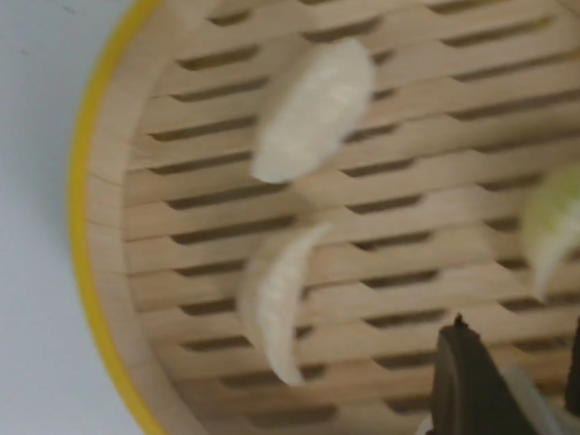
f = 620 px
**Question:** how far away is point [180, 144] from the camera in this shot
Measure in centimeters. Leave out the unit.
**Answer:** 25.2

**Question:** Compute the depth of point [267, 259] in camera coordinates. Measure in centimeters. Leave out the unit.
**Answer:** 23.7

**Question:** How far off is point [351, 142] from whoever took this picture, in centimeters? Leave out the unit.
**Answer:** 24.3

